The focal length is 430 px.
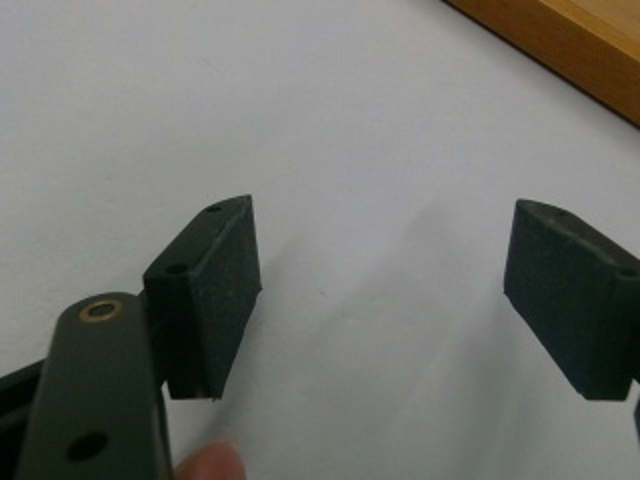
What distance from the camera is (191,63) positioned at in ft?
0.50

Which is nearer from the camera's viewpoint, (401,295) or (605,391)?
(605,391)

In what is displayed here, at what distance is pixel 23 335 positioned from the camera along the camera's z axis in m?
0.11

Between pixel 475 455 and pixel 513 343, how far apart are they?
31 mm

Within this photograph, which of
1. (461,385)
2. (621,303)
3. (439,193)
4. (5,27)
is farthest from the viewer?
(5,27)

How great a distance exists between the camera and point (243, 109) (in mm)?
144

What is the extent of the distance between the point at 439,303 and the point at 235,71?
104 millimetres

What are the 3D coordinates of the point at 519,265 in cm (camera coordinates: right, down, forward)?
(4.5, 0.6, 9.5)

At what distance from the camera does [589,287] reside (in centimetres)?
7.2

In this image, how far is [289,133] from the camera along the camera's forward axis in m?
0.14

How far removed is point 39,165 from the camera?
0.13 metres

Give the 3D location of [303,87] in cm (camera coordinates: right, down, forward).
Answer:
(-0.5, -5.3, 15.0)

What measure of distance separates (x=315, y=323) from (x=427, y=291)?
0.03 m

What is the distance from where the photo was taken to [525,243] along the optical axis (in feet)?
0.30

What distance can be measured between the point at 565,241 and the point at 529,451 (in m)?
0.05

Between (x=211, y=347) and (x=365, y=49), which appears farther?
(x=365, y=49)

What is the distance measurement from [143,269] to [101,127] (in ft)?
0.17

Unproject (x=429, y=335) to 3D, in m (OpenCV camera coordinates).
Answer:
(0.029, 0.025, 0.112)

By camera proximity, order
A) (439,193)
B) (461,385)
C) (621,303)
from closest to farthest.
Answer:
1. (621,303)
2. (461,385)
3. (439,193)

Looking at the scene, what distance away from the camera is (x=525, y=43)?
0.530 feet

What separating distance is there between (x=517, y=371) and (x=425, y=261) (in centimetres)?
3.8

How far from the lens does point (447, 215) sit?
12.9 cm
